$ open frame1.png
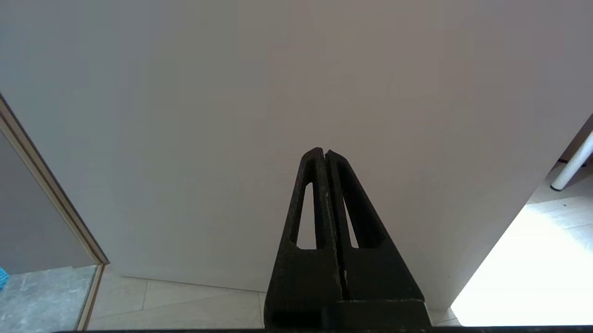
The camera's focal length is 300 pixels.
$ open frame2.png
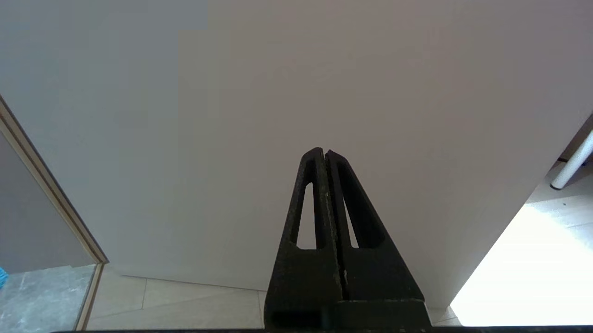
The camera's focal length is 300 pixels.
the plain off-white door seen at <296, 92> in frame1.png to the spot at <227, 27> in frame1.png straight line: 13.2 cm
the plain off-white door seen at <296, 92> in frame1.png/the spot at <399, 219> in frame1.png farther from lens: the spot at <399, 219> in frame1.png
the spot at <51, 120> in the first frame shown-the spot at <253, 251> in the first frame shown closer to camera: the spot at <51, 120> in the first frame shown
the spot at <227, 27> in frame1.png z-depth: 40.3 cm
